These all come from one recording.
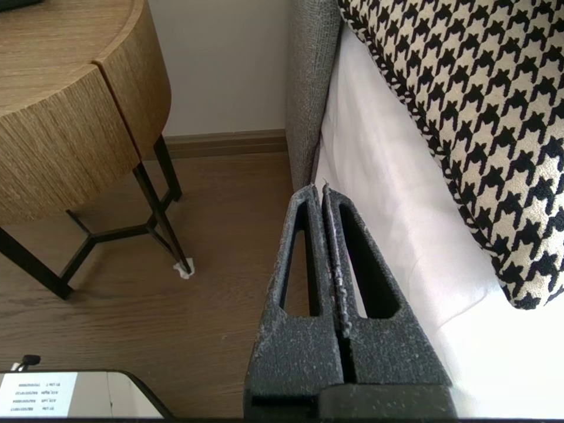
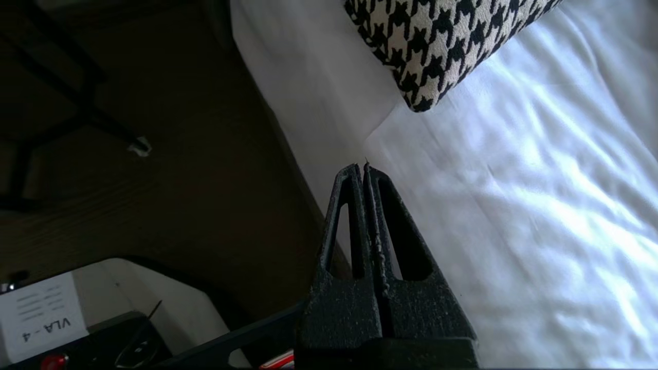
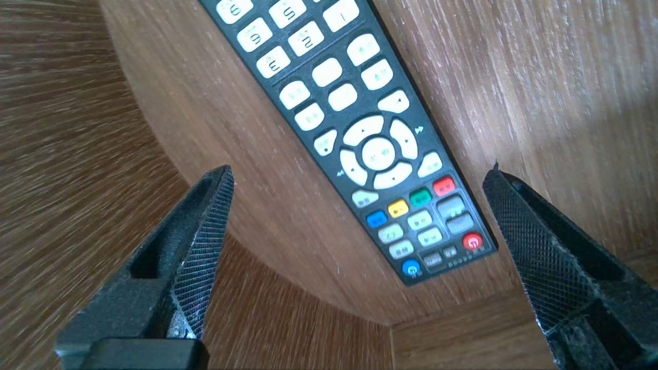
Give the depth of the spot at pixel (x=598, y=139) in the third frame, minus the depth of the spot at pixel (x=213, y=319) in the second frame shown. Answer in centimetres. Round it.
-43

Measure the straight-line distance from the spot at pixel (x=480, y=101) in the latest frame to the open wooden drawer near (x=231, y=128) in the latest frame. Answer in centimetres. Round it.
11

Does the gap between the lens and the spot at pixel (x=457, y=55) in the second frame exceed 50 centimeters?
no

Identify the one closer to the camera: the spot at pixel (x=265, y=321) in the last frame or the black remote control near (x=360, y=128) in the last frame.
black remote control near (x=360, y=128) in the last frame

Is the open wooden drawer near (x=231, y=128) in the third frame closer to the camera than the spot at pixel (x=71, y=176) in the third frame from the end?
yes

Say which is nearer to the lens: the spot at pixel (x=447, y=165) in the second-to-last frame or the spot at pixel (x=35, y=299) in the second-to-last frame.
spot at pixel (x=447, y=165) in the second-to-last frame

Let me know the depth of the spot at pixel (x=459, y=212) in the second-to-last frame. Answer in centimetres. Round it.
30

